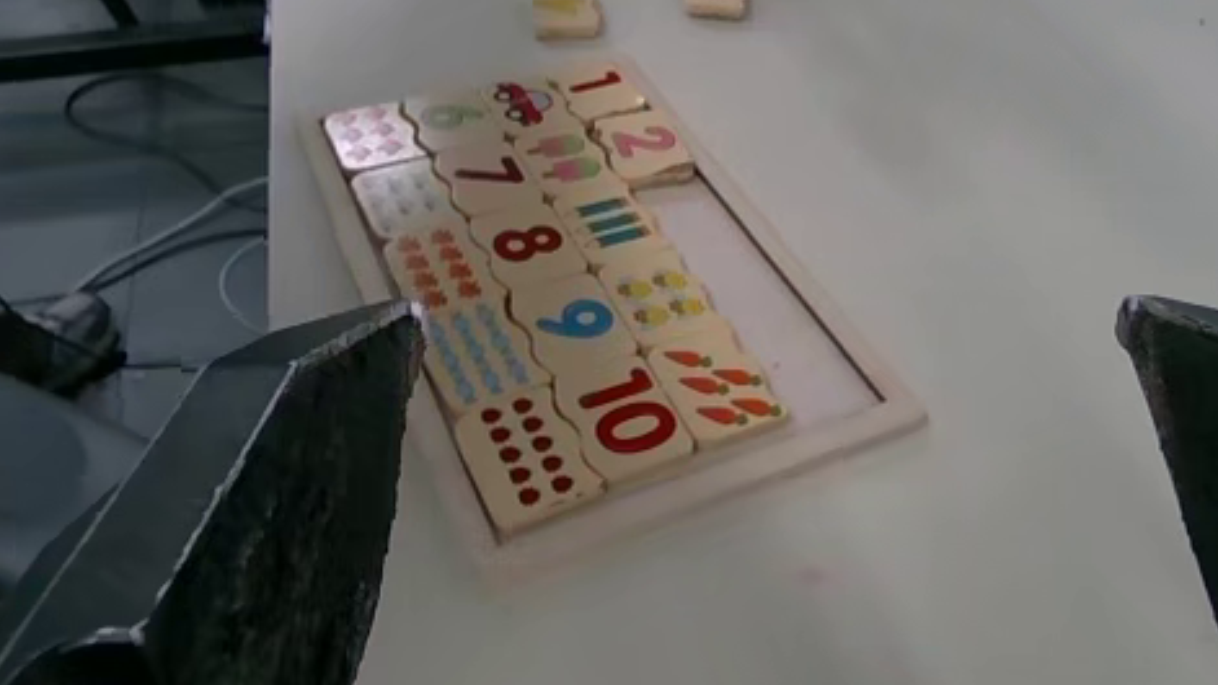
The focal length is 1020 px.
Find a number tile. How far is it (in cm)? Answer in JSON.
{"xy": [518, 448], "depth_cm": 25.6}
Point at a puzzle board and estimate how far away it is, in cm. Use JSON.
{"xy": [640, 363], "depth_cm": 28.1}
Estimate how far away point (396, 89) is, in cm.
38.0
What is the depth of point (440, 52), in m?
0.402
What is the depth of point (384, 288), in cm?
29.6
